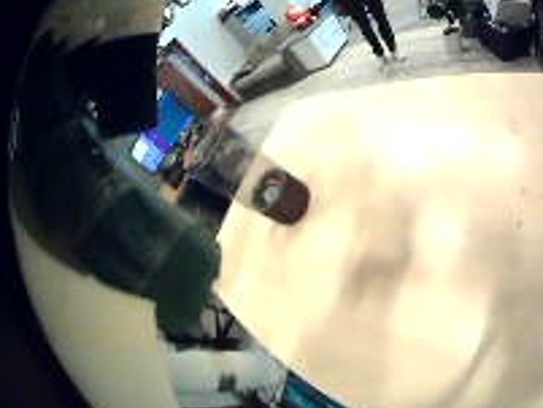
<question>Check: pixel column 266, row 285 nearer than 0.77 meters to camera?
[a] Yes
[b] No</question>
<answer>a</answer>
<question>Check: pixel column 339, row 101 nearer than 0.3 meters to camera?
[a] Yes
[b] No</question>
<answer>b</answer>
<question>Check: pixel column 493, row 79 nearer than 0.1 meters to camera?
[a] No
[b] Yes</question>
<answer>a</answer>
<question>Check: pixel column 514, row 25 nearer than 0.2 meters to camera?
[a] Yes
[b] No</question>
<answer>b</answer>
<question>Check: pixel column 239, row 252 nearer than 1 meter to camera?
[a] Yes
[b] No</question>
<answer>a</answer>
